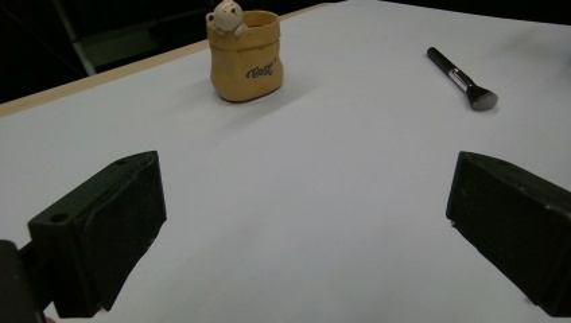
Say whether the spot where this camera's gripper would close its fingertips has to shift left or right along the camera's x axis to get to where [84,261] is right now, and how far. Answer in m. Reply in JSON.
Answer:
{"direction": "left", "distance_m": 0.051}

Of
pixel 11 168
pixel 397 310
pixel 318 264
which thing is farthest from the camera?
pixel 11 168

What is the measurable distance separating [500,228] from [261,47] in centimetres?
27.5

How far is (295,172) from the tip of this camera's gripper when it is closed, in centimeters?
12.6

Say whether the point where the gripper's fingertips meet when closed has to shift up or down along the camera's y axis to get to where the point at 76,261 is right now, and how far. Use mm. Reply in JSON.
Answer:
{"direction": "down", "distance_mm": 18}

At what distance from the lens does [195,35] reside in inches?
47.26

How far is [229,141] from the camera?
0.894ft

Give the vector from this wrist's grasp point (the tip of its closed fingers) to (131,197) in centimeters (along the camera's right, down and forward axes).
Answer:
(-5.0, 0.7, -3.6)

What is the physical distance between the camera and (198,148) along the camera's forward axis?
26.6cm

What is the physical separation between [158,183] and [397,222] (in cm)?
15.9

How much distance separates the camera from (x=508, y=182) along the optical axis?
0.073 m

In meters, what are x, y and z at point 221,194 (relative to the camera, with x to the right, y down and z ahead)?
(-0.049, 0.025, 0.222)

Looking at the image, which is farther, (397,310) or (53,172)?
(53,172)

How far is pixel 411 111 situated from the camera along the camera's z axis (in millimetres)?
299

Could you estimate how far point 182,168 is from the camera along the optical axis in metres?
0.247

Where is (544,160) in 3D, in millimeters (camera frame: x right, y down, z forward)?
(209, -1, 234)

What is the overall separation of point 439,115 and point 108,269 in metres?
0.305

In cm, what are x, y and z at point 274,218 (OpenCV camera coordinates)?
(-0.8, 3.9, 20.2)

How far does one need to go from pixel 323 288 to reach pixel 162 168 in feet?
0.542

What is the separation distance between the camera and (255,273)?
0.172 metres

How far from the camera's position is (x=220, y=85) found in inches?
12.62

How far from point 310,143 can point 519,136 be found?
0.187m

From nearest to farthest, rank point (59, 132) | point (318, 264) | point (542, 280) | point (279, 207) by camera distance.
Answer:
point (542, 280) → point (318, 264) → point (279, 207) → point (59, 132)

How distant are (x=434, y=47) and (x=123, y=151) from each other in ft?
1.414

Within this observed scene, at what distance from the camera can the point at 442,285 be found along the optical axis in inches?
6.36

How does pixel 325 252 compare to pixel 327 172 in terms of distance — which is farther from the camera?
pixel 327 172

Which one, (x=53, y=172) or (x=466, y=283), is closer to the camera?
(x=466, y=283)
